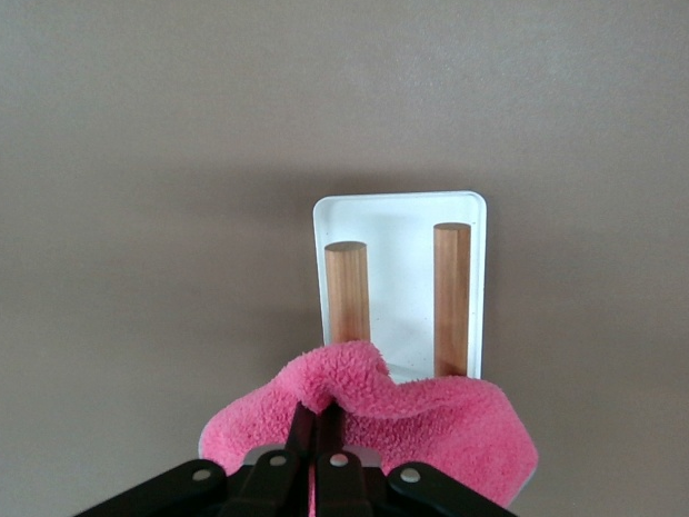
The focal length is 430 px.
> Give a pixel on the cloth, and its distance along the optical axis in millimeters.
[431, 431], 156 millimeters
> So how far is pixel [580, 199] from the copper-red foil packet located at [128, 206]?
No copper-red foil packet in this image
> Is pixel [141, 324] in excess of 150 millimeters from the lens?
Yes
